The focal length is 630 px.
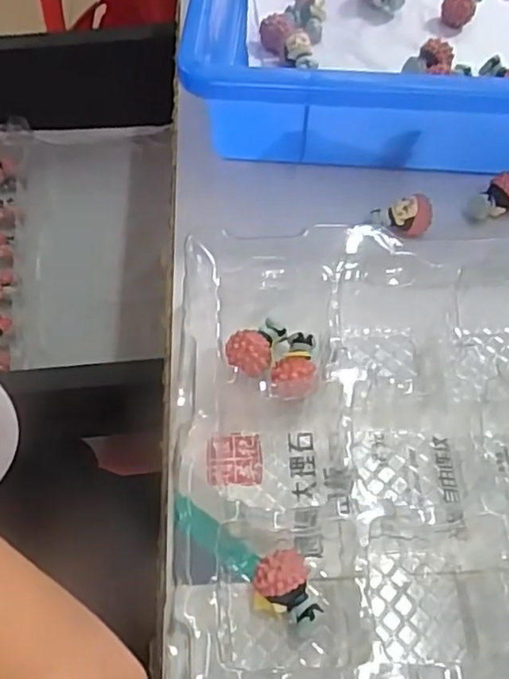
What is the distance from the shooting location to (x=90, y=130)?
76.5 centimetres

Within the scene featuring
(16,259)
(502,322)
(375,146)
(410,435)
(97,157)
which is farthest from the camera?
(97,157)

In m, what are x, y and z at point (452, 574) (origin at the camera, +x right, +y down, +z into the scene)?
(0.075, 0.089, 0.231)

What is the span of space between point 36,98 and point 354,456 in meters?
0.611

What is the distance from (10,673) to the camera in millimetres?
90

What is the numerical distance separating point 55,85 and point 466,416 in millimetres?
607

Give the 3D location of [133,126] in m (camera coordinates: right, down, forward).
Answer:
(-0.143, -0.250, 0.762)

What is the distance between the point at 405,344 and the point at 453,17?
0.236m

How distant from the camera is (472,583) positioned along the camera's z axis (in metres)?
0.230

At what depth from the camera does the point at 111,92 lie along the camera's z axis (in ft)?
2.311

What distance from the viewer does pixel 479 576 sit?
9.13 inches

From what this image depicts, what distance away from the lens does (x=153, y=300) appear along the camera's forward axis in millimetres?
647

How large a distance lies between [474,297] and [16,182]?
0.575m

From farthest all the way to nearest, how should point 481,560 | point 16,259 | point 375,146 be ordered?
point 16,259, point 375,146, point 481,560

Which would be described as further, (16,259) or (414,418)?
(16,259)

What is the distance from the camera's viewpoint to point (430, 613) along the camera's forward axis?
0.222 metres

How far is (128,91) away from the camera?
70.2 cm

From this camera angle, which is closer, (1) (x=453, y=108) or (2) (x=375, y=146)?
(1) (x=453, y=108)

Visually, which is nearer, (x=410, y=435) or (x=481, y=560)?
(x=481, y=560)

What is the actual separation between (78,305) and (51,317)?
3.0 cm

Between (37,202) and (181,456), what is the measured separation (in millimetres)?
541

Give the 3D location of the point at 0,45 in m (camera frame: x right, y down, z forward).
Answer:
(-0.258, -0.298, 0.664)

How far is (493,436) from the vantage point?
0.261m
